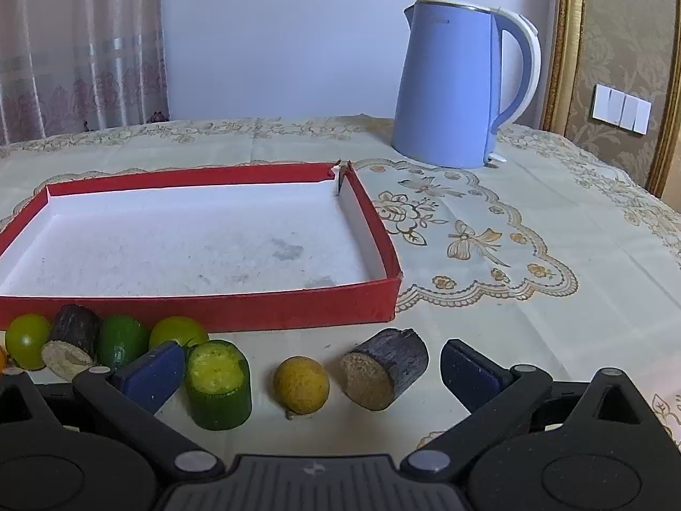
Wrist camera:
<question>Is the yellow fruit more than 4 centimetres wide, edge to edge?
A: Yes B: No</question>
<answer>B</answer>
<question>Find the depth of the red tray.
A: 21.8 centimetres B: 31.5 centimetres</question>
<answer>A</answer>
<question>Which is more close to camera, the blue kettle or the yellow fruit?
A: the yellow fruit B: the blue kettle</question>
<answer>A</answer>
